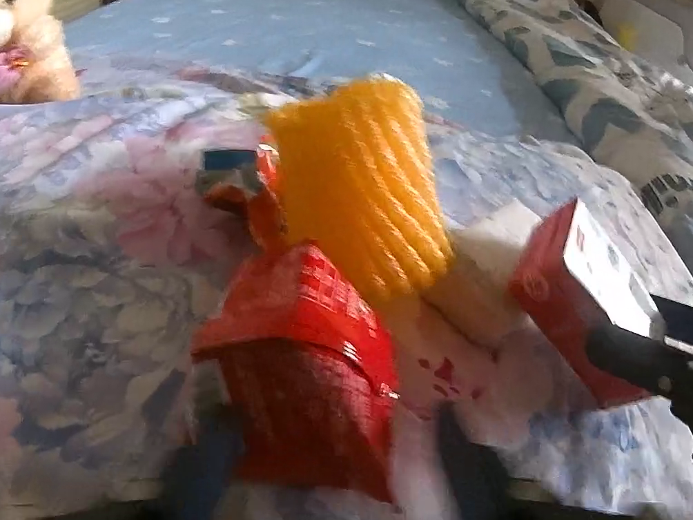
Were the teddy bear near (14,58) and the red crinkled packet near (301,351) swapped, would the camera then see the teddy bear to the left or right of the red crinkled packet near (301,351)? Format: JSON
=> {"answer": "right"}
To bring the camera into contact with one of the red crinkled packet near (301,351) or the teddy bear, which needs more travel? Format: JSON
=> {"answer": "the teddy bear"}
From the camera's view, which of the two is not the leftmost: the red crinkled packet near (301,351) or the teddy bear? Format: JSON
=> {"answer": "the red crinkled packet"}
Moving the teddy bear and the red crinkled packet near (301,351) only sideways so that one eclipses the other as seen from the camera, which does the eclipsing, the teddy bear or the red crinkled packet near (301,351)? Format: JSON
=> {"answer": "the red crinkled packet"}
